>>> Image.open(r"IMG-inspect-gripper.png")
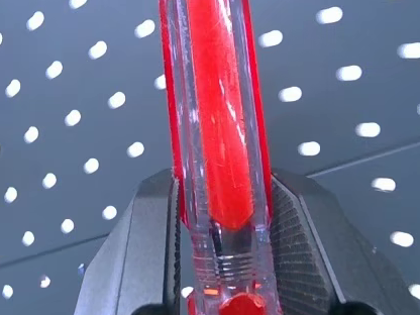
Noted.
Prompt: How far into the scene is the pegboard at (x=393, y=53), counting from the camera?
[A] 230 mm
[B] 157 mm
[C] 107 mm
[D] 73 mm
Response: B

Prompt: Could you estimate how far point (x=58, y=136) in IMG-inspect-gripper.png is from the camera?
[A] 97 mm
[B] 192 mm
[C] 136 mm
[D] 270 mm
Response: B

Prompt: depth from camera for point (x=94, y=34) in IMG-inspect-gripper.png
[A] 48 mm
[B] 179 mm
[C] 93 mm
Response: B

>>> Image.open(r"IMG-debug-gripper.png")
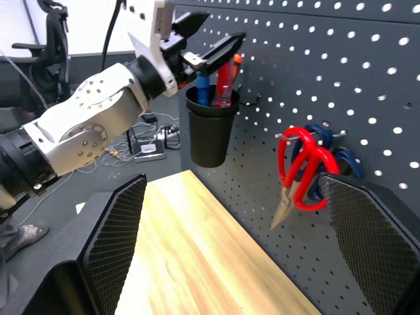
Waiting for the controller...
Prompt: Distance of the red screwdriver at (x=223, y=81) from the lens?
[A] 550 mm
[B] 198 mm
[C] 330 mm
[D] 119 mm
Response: C

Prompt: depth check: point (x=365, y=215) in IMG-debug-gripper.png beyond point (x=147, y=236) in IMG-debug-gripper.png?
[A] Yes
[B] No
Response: B

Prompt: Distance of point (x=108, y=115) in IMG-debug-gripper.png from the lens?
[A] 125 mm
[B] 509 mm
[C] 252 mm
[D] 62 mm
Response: C

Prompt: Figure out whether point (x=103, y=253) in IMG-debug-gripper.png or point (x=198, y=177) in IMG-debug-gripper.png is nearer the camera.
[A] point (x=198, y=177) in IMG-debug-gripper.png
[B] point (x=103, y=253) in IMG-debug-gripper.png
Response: B

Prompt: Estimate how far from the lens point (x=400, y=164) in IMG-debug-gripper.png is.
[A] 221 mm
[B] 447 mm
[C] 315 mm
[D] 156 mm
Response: A

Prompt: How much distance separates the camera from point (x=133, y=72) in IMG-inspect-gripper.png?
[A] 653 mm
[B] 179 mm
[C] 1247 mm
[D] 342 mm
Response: B

